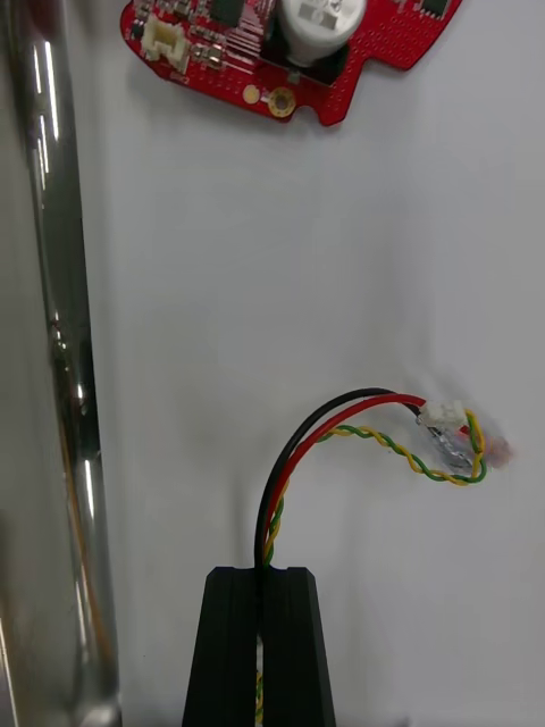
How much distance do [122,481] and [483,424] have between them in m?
0.10

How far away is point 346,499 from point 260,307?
0.06 meters

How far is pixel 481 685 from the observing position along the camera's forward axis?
143 mm

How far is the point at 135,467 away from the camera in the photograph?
0.13 m

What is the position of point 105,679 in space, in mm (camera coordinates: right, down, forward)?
(-52, 105, 146)

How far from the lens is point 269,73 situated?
9.7cm

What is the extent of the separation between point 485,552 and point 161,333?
0.371ft

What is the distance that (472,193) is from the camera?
0.350ft

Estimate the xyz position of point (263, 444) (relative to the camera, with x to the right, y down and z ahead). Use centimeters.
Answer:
(0.0, 2.3, 12.6)

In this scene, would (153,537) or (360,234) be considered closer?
(360,234)

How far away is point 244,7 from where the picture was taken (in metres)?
0.09

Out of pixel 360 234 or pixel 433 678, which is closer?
pixel 360 234

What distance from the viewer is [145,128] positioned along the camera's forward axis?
10.8 cm

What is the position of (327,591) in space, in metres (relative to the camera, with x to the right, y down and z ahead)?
(0.020, 0.070, 0.137)

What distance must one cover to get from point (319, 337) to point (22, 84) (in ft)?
0.30

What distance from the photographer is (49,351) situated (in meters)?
0.12

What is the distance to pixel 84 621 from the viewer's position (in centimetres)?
13.6

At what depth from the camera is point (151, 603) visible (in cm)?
14.2

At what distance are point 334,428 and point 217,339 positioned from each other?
0.132 feet

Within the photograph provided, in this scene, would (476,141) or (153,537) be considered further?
(153,537)

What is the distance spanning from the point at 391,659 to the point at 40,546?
11.3cm
